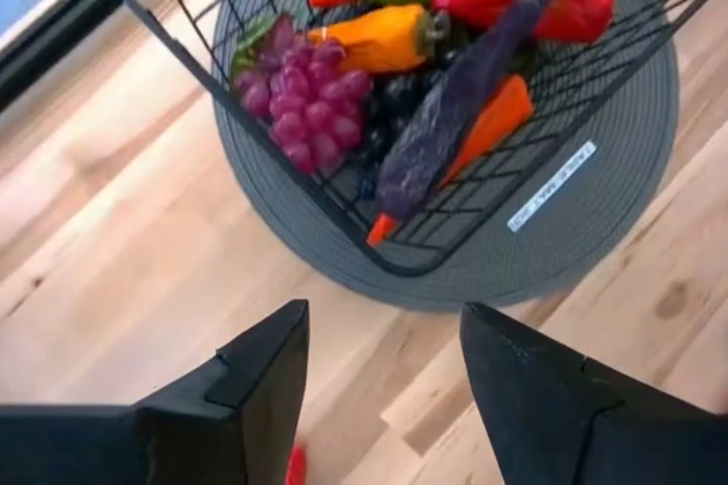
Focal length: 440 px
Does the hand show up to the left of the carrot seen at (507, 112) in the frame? yes
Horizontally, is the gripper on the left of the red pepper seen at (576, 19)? yes
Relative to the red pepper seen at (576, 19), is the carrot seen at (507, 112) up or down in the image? down
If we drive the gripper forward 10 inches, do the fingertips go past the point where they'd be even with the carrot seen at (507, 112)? yes
